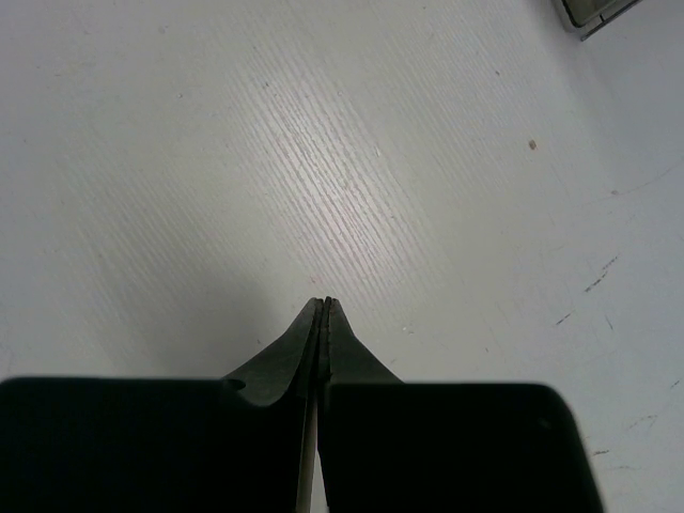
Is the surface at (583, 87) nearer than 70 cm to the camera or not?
yes
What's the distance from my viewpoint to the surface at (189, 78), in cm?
Roughly 25.9 cm from the viewpoint.
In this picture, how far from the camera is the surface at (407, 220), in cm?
28.2 cm, roughly.
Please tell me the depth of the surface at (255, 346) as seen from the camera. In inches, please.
Roughly 10.7 in from the viewpoint.
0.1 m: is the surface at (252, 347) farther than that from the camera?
yes
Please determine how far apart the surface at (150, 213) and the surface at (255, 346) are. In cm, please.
Approximately 10.7 cm.
